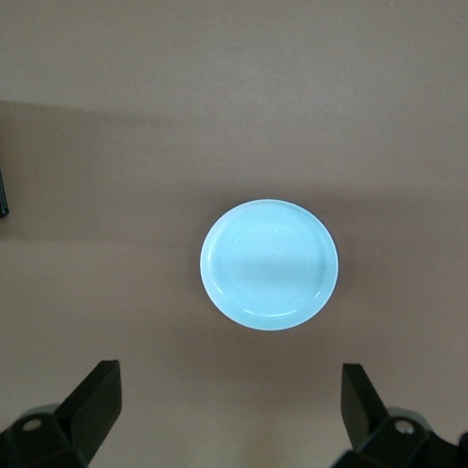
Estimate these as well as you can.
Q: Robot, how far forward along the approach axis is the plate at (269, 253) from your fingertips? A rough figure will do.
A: 35 cm
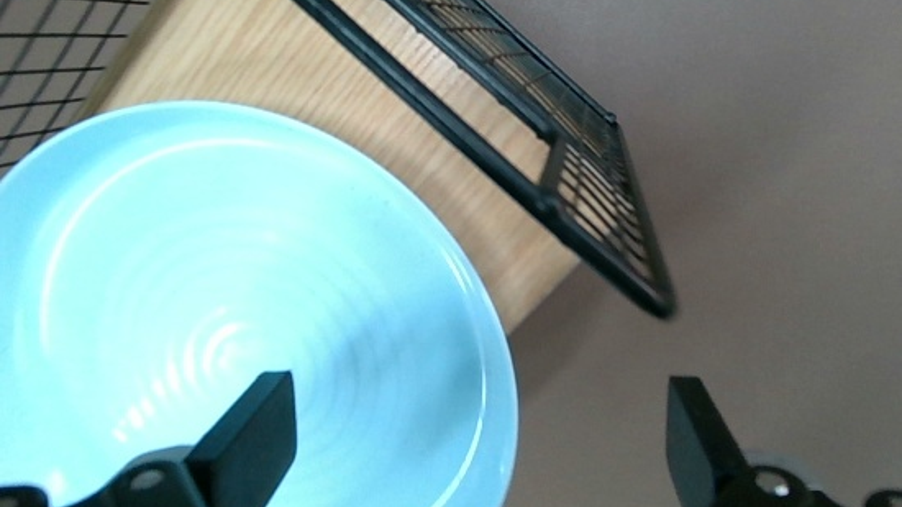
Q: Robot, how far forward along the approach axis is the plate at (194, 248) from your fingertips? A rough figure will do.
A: 3 cm
